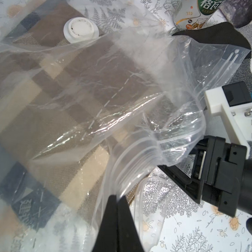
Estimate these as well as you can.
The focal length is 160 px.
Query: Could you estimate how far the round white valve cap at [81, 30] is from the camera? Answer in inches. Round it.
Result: 11in
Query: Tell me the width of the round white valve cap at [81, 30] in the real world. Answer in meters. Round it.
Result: 0.06m
